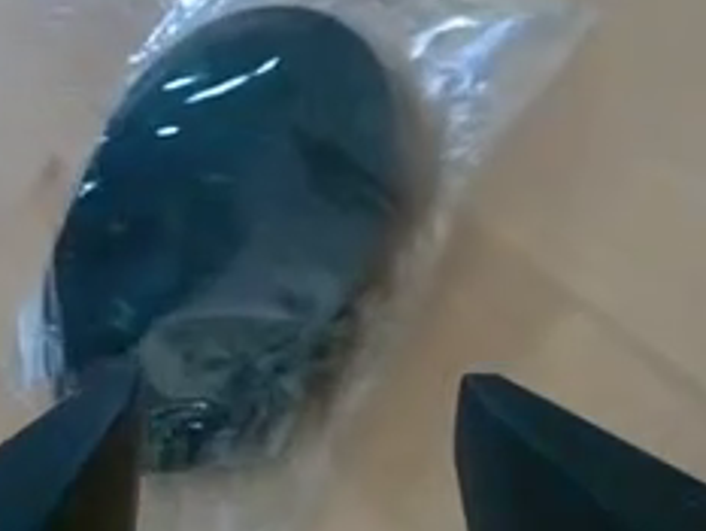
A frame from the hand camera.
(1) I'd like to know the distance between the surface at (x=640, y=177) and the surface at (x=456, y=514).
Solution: Around 2.4 inches.
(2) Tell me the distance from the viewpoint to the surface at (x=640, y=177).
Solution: Around 6.4 inches.
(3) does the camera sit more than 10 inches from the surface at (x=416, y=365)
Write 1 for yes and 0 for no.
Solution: 0
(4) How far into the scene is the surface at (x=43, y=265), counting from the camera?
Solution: Around 9.0 inches.
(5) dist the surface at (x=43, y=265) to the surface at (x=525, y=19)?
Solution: Around 4.8 inches.
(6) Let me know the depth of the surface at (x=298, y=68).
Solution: Around 7.6 inches.
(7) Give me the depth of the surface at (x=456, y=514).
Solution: Around 6.3 inches.
